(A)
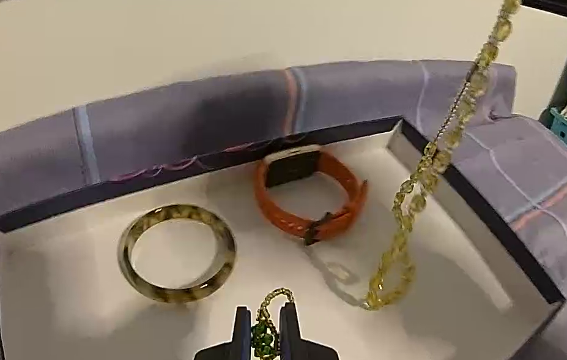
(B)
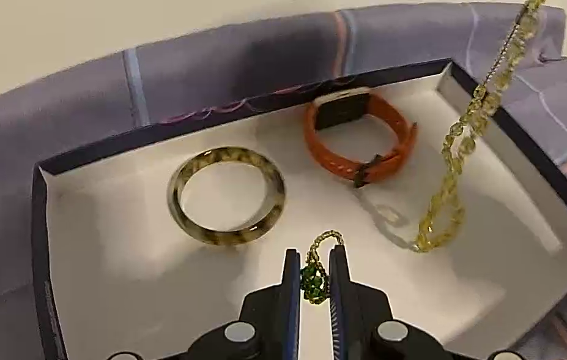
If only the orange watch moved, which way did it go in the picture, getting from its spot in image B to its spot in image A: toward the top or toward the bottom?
Toward the bottom.

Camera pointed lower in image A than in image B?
No.

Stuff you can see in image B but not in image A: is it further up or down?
Down.

